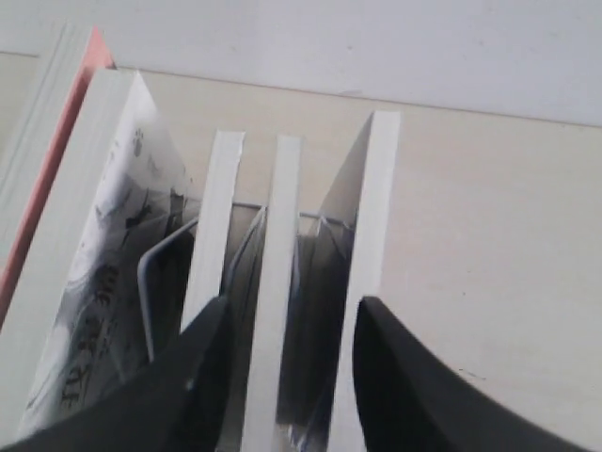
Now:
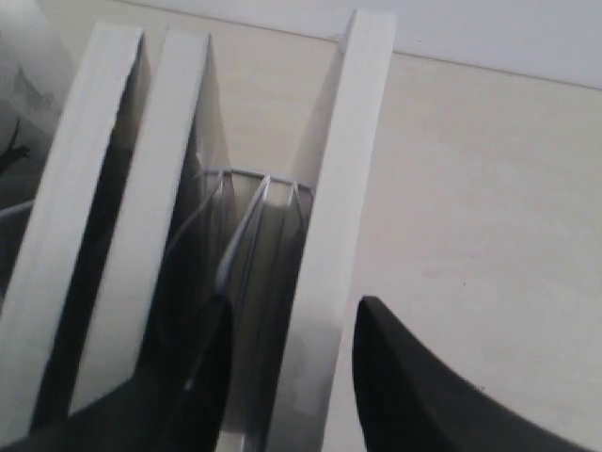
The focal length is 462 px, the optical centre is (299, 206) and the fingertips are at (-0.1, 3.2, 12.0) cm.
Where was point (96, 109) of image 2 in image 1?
[223, 185]
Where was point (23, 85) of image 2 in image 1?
[151, 164]
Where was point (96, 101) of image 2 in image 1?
[222, 179]
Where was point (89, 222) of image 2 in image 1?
[224, 263]
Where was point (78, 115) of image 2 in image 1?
[213, 188]
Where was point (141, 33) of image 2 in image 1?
[244, 134]
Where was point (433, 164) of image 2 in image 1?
[438, 195]
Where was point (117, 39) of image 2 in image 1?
[230, 139]
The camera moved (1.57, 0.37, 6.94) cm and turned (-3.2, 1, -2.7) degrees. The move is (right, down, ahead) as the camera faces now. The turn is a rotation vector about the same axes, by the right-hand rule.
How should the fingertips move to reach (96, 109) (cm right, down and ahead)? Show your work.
Same point in image 1: (223, 185)
Lens distortion: small
Corrected for the turn = (223, 185) rotated by (3.2, -1, 2.7) degrees = (216, 155)
Shift in x = 216 - 96 = 120 px
Pixels from centre = 216 - 299 = -83 px
Depth = (focal length * move right - pixels from centre * move ahead) / shift = (462 * 1.57 - (-83) * 6.94) / 120 = (725.34 - (-576.02)) / 120 = 1301.36 / 120 = 10.8 cm
Right of the camera = (x - centre x) * depth / focal length = (96 - 299) * 10.8 / 462 = -4.7 cm
Down from the camera = (y - centre y) * depth / focal length = (109 - 206) * 10.8 / 462 = -2.3 cm
From the fingertips = (right, down, depth) - fingertips = (-4.7, -2.3, 10.8) - (-0.1, 3.2, 12.0) = (-4.6, -5.5, -1.2) cm
Would closing now pinch that exact spot? no
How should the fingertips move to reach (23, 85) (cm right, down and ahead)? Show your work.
Same point in image 1: (151, 164)
Lens distortion: small
Corrected for the turn = (151, 164) rotated by (3.2, -1, 2.7) degrees = (144, 130)
Shift in x = 144 - 23 = 121 px
Pixels from centre = 144 - 299 = -155 px
Depth = (focal length * move right - pixels from centre * move ahead) / shift = (462 * 1.57 - (-155) * 6.94) / 121 = (725.34 - (-1075.7)) / 121 = 1801.04 / 121 = 14.9 cm
Right of the camera = (x - centre x) * depth / focal length = (23 - 299) * 14.9 / 462 = -8.9 cm
Down from the camera = (y - centre y) * depth / focal length = (85 - 206) * 14.9 / 462 = -3.9 cm
From the fingertips = (right, down, depth) - fingertips = (-8.9, -3.9, 14.9) - (-0.1, 3.2, 12.0) = (-8.8, -7.1, 2.9) cm
Would closing now pinch that exact spot? no
